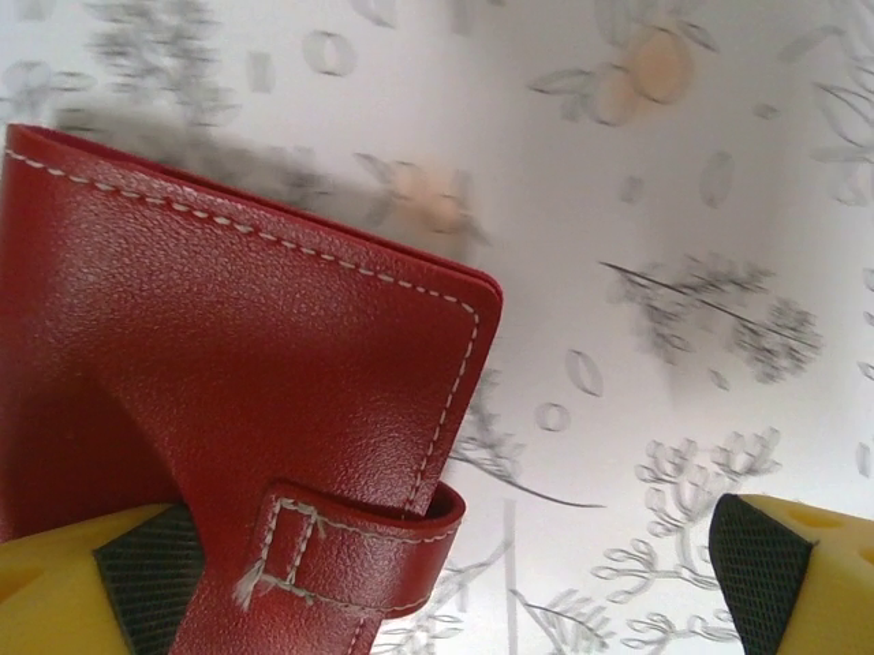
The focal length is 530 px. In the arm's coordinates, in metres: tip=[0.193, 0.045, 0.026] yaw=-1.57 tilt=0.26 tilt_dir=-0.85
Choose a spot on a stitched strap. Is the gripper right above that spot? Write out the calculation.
Stitched strap: at (366, 557)
Where the gripper would land: (451, 520)
Error right in the image: about -0.016 m
Error up in the image: about -0.003 m
Image right, in the arm's axes = (cos(yaw), sin(yaw)) = (cos(-1.57), sin(-1.57)) = (0.001, -1.000)
Image up, in the arm's axes = (-sin(yaw), cos(yaw)) = (1.000, 0.001)
Move = error right * image right + error up * image up = -0.016 * (0.001, -1.000) + (-0.003) * (1.000, 0.001) = (-0.003, 0.016) m
New position = tip + move = (0.193, 0.045) + (-0.003, 0.016) = (0.190, 0.061) m
Length of the move = sqrt((-0.003)^2 + 0.016^2) = 0.016 m
Lined up (within 0.02 m)? 0.016 < 0.02, so yes
